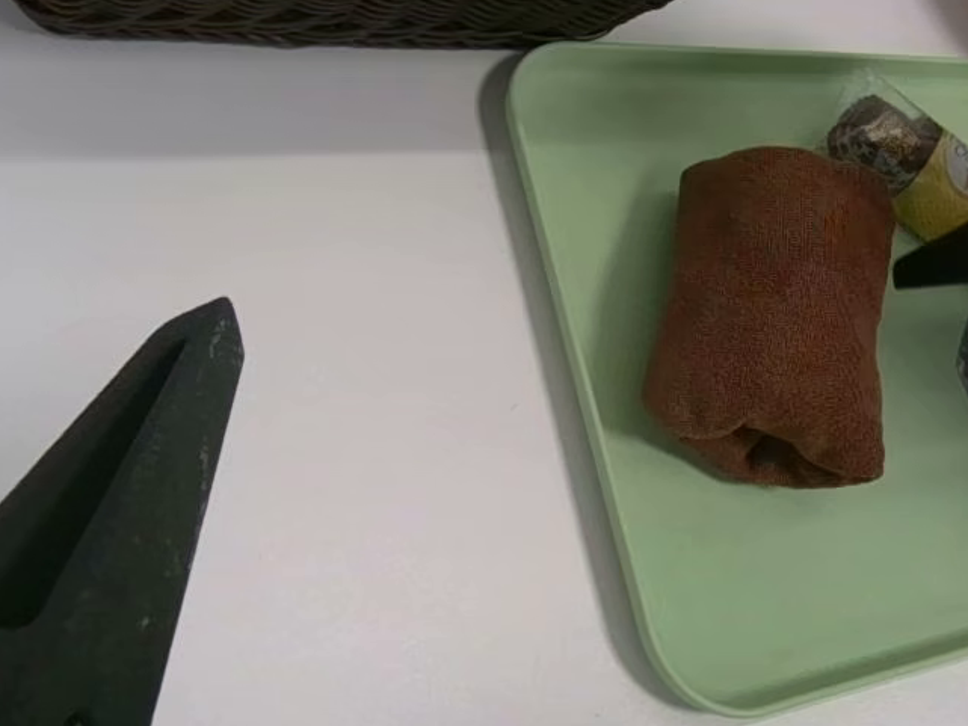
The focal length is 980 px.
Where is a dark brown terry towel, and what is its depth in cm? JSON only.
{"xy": [760, 379], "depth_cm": 31.5}
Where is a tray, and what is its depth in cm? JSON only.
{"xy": [807, 590], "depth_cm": 35.1}
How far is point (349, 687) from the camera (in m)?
0.289
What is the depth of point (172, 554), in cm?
9.9
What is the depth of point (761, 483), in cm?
36.1
